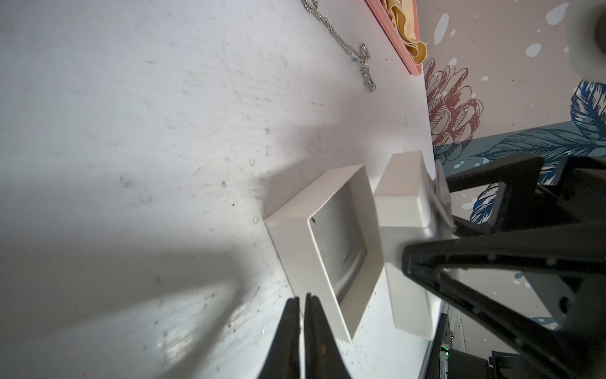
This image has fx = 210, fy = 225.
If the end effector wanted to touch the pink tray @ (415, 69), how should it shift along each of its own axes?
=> Go 8.2 inches right, 3.5 inches up and 14.8 inches forward.
